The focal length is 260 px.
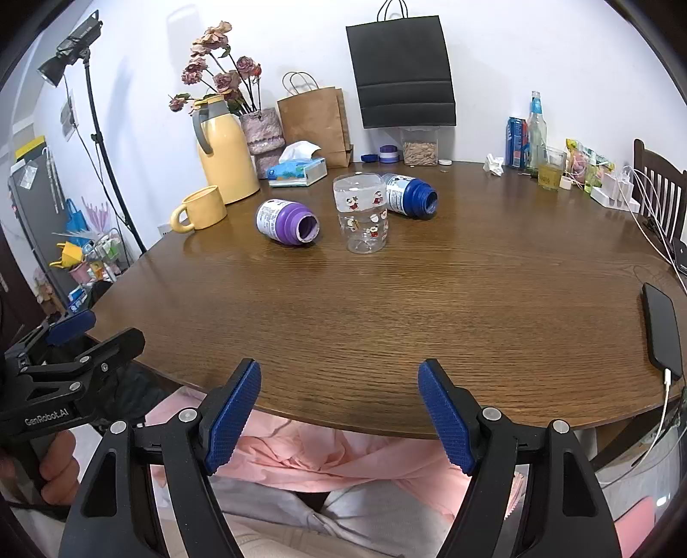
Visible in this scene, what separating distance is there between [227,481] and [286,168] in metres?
0.674

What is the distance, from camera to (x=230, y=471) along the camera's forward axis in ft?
0.758

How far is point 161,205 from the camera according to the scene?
1126 mm

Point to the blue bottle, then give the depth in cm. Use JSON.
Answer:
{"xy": [408, 195], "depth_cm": 36.7}

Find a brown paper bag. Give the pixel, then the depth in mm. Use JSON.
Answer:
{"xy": [316, 125], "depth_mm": 685}

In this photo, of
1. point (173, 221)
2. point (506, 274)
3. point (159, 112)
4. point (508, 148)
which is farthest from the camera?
point (159, 112)

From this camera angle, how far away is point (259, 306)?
0.957 feet

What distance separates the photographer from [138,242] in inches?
32.98

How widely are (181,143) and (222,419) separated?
1247 mm

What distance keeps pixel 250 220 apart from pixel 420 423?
48.7 centimetres

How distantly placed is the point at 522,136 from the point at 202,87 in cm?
111.7

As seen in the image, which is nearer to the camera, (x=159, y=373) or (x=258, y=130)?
(x=159, y=373)

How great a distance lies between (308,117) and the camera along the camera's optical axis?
2.220 feet

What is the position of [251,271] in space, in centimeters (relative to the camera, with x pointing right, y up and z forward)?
(-12.5, 2.8, 35.4)

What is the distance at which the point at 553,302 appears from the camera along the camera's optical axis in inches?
8.71

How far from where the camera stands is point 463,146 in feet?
2.174

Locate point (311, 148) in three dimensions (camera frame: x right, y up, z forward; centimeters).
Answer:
(-7.6, 37.6, 62.0)

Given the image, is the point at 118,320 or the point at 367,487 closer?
the point at 367,487

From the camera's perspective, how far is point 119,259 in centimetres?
143.8
